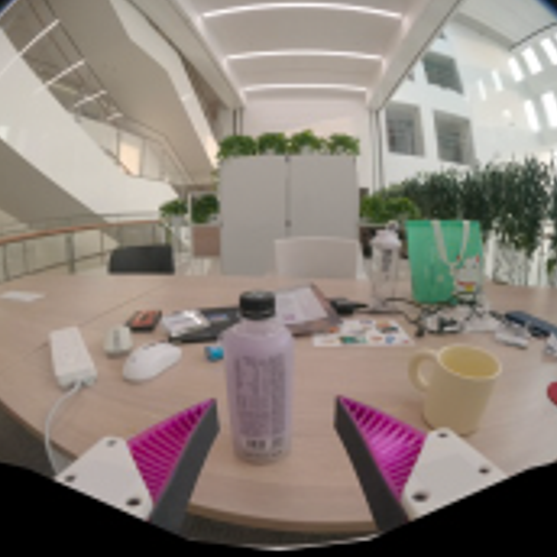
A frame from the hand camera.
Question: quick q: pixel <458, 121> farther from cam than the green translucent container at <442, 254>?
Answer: yes

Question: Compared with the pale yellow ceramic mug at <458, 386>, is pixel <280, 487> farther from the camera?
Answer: no

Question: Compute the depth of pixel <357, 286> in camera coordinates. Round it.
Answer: In camera coordinates, pixel <357, 286> has a depth of 1.02 metres.

